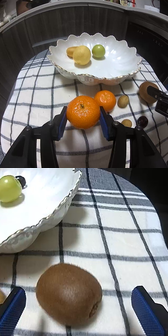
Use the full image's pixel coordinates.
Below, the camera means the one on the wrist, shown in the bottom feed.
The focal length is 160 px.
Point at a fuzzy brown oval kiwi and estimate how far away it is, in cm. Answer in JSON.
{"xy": [68, 294], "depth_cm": 12.5}
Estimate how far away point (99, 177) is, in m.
0.345
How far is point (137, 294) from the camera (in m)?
0.101
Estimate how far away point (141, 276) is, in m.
0.189
